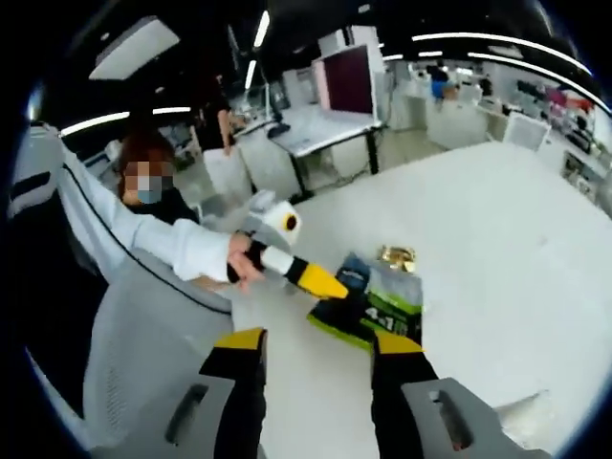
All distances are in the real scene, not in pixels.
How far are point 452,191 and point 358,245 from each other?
28.7 centimetres

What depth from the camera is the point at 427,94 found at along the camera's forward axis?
1972mm

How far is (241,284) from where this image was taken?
10.60 inches

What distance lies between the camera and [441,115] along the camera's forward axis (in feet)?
6.176

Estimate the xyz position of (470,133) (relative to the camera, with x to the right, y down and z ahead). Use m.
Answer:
(1.784, -1.242, 1.638)

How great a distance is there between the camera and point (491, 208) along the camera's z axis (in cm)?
33.0

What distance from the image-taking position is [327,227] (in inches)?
16.16

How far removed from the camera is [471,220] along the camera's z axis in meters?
0.324

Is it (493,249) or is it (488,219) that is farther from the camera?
(488,219)

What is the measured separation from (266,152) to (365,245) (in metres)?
1.599

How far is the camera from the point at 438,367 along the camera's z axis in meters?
0.172

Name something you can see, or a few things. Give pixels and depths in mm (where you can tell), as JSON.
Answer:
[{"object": "small gold foil packet", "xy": [395, 255], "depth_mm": 314}, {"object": "flat sachet pack", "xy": [375, 308]}, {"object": "wide white table", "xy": [497, 238]}]

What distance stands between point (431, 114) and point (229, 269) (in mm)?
2936

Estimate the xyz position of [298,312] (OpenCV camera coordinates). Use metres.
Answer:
(-0.029, 0.107, 0.284)

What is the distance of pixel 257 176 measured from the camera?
1.777 m

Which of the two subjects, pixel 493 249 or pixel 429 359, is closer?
pixel 429 359

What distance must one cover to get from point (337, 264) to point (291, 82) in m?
4.421

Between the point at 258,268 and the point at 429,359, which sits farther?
the point at 258,268
